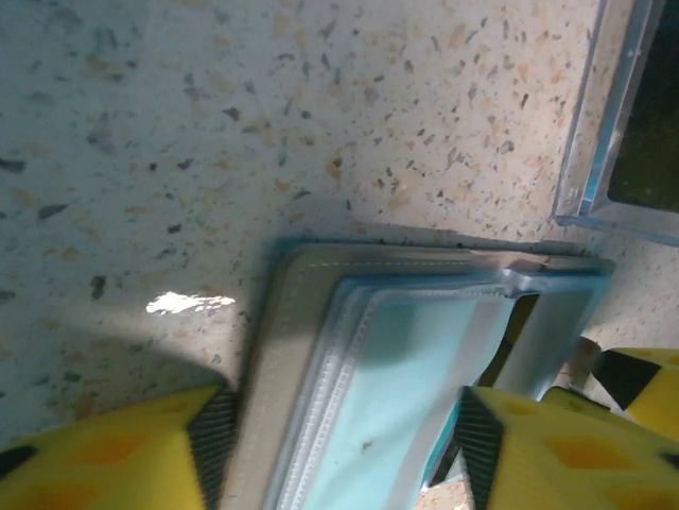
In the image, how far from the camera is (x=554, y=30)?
99 millimetres

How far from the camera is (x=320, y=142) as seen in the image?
7.8cm

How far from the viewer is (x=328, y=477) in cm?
10.5

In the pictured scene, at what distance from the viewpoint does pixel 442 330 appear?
9.9cm

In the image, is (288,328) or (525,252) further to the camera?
(525,252)

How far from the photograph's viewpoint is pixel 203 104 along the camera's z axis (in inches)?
2.51

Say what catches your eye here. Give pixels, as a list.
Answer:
- clear plastic case (621, 117)

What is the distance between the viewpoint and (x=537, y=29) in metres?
0.096

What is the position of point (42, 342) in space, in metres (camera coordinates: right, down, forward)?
(-0.048, 0.014, 0.066)

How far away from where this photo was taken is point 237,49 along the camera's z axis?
0.207 feet

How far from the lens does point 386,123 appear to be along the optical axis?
0.277ft

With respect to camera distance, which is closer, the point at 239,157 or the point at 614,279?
the point at 239,157

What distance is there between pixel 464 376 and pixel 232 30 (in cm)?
10.0

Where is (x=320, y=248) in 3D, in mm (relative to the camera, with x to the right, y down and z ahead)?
(-4, -1, 85)

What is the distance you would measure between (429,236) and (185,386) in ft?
0.222

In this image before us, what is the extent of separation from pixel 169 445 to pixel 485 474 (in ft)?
0.174

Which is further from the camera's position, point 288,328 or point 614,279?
point 614,279

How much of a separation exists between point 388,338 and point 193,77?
0.203ft
